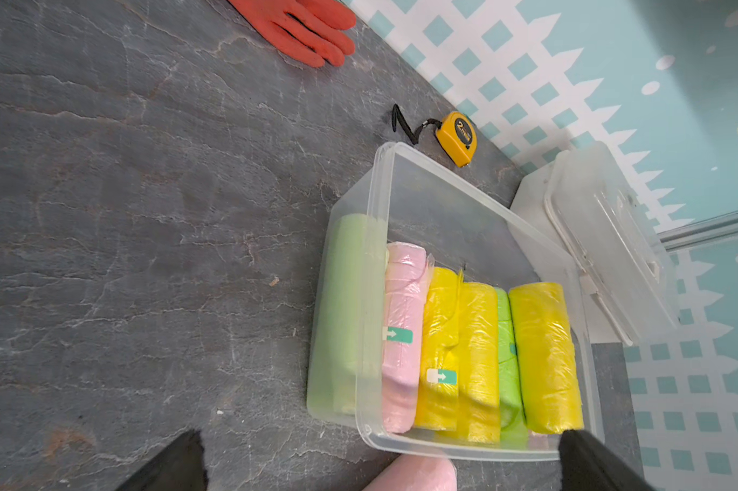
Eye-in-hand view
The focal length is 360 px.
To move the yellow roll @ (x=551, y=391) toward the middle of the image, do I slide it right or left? Left.
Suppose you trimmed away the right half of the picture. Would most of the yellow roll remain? No.
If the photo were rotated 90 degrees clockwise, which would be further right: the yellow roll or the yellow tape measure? The yellow tape measure.
